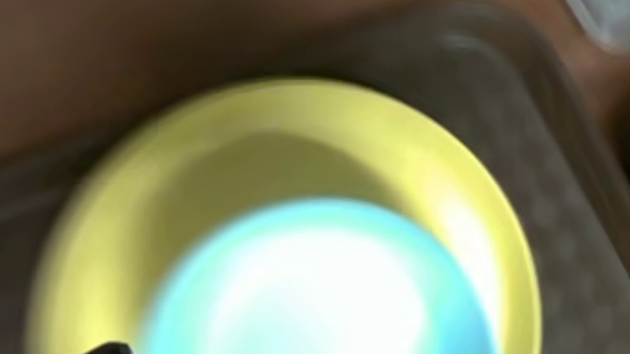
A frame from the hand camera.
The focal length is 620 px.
Question: How far from the camera would you say point (141,326) is? (in centimeters)
Answer: 24.8 centimeters

Question: Report the depth value at point (255,132). (in centimeters)
Answer: 26.1 centimeters

Question: Tell me how far into the scene point (568,136) sits, measured from the camera. (in centimeters)
Answer: 27.1 centimeters

